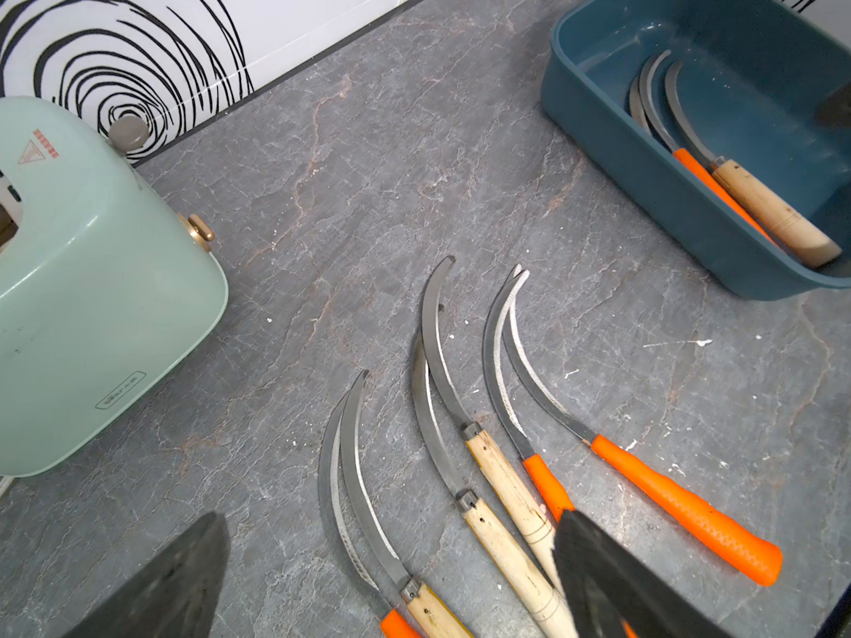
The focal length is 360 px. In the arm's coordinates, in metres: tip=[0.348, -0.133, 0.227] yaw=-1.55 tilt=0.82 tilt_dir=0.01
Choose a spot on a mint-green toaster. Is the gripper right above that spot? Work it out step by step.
Mint-green toaster: at (16, 366)
Spot straight below the gripper: (387, 479)
Error right in the picture: about -0.215 m
Error up in the picture: about 0.062 m
Picture right, in the arm's axes = (cos(yaw), sin(yaw)) = (cos(-1.55), sin(-1.55)) = (0.021, -1.000)
Picture up, in the arm's axes = (-sin(yaw), cos(yaw)) = (1.000, 0.021)
Move = error right * picture right + error up * picture up = -0.215 * (0.021, -1.000) + 0.062 * (1.000, 0.021) = (0.057, 0.216) m
New position = tip + move = (0.348, -0.133) + (0.057, 0.216) = (0.405, 0.083) m
Length of the move = sqrt(0.057^2 + 0.216^2) = 0.223 m
Lined up (within 0.02 m)? 0.223 >= 0.02, so no
